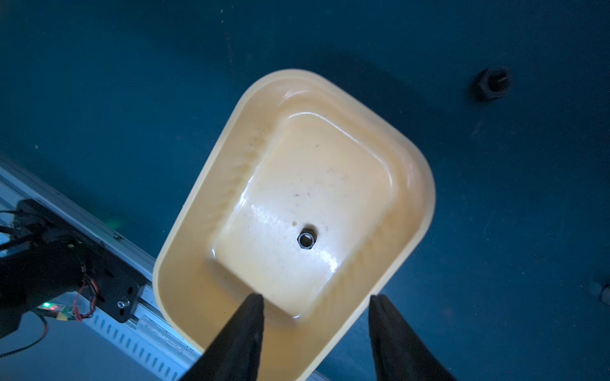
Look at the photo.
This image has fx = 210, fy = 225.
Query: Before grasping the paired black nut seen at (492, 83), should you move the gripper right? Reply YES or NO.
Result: YES
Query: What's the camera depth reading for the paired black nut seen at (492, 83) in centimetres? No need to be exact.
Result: 19
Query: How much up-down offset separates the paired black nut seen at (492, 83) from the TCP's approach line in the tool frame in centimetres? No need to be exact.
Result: 8 up
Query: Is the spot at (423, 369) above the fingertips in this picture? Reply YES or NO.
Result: NO
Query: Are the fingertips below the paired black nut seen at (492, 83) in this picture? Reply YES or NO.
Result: YES
